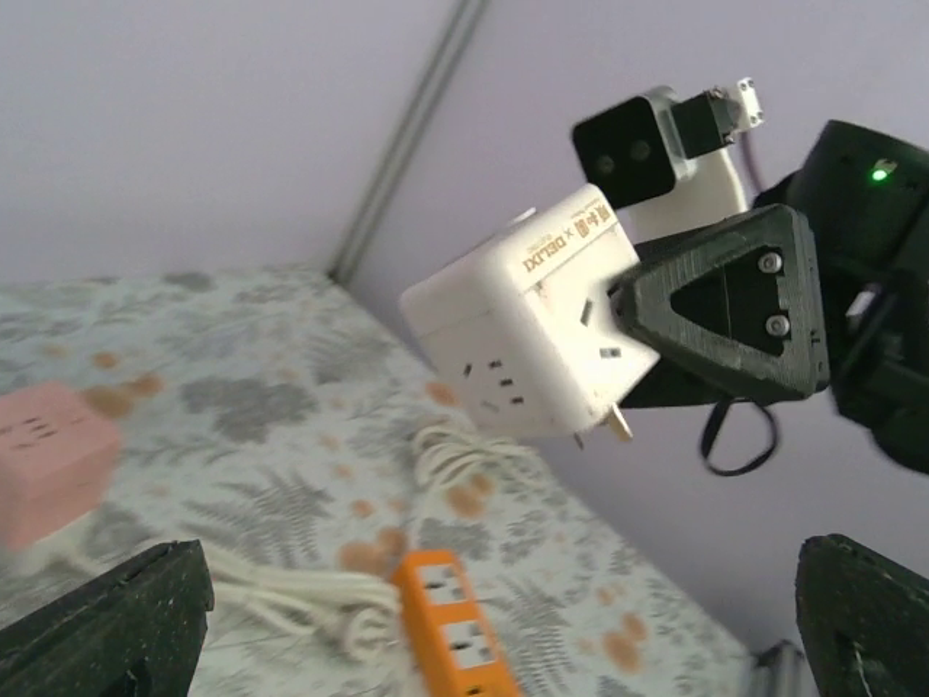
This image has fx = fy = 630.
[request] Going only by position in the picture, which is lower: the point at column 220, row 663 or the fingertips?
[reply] the point at column 220, row 663
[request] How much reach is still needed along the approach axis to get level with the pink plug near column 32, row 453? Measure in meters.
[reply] 0.199 m
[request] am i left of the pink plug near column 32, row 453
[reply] no
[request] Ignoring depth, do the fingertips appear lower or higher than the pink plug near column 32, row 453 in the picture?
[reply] lower
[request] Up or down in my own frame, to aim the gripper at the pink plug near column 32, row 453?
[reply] down
